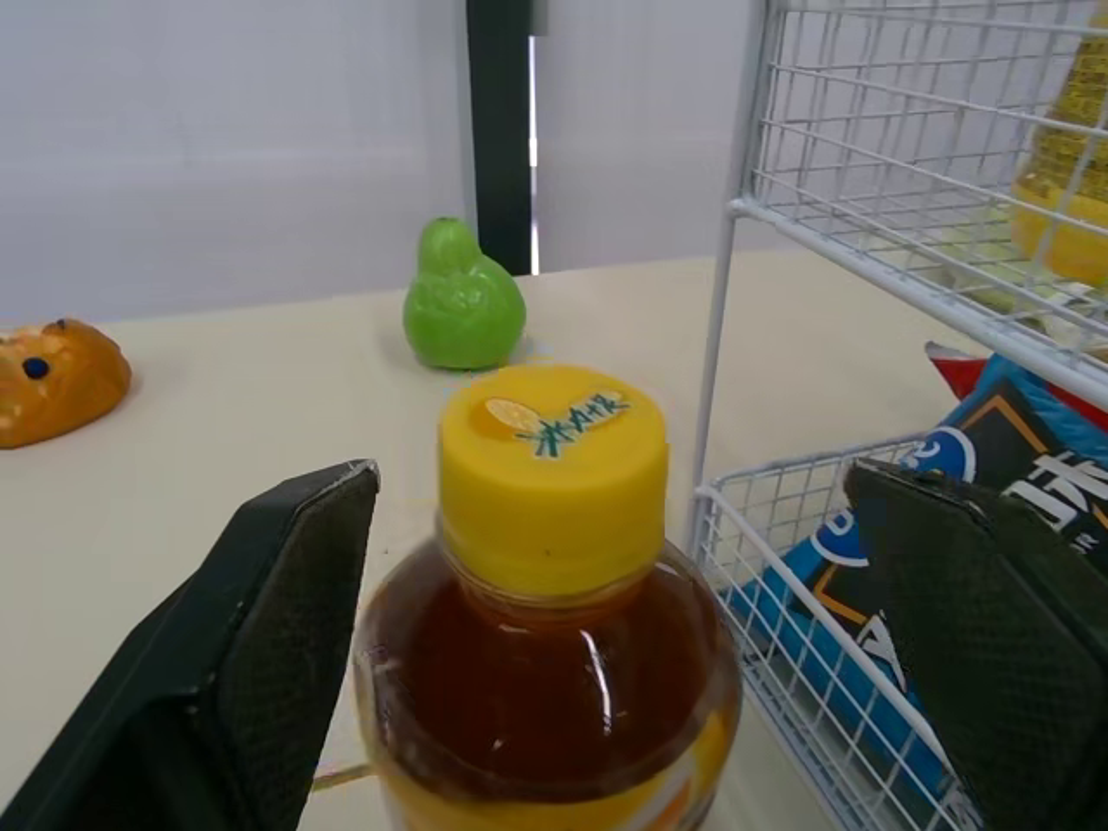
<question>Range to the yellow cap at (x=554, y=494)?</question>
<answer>6.9cm</answer>
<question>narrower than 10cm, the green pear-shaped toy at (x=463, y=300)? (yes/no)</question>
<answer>yes</answer>
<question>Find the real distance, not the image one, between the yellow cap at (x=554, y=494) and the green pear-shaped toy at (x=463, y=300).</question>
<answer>34.2cm</answer>
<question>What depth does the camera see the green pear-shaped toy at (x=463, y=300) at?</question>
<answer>39.8cm</answer>
